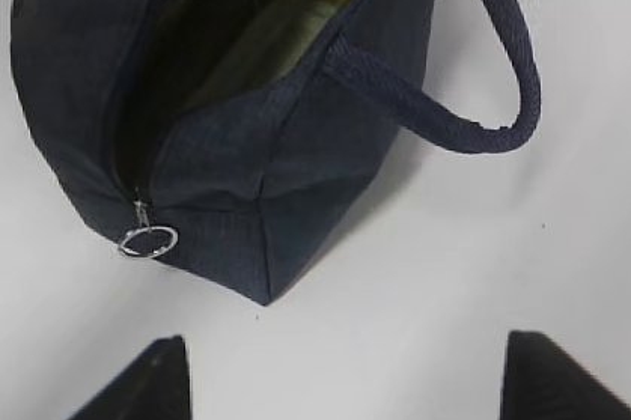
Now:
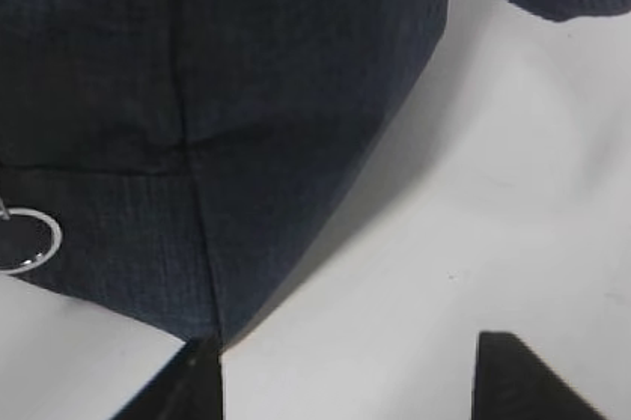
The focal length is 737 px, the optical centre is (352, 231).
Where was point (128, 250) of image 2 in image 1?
[218, 249]
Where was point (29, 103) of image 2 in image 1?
[178, 183]
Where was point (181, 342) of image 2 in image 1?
[242, 297]
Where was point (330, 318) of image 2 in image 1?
[337, 285]
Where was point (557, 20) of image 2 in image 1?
[474, 149]
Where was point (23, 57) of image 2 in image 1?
[182, 168]
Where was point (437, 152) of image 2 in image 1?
[413, 169]
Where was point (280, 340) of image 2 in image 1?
[305, 299]
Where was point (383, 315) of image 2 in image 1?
[371, 285]
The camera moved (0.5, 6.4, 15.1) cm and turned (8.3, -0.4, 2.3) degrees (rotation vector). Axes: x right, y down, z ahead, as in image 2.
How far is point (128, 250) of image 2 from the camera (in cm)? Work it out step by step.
Match in image 1: (218, 249)
Lens distortion: small
Corrected for the turn = (218, 249) rotated by (-8.3, 0.4, -2.3) degrees = (224, 362)
Shift in y = 362 - 250 = 112 px
Pixels from centre = 362 - 231 = 131 px
Depth = (focal length * move down - pixels from centre * move ahead) / shift = (737 * 6.4 - 131 * 15.1) / 112 = (4716.8 - 1978.1) / 112 = 2738.7 / 112 = 24.5 cm
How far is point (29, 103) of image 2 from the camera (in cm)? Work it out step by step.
Match in image 1: (178, 183)
Lens distortion: small
Corrected for the turn = (178, 183) rotated by (-8.3, 0.4, -2.3) degrees = (183, 297)
Shift in y = 297 - 103 = 194 px
Pixels from centre = 297 - 231 = 66 px
Depth = (focal length * move down - pixels from centre * move ahead) / shift = (737 * 6.4 - 66 * 15.1) / 194 = (4716.8 - 996.6) / 194 = 3720.2 / 194 = 19.2 cm
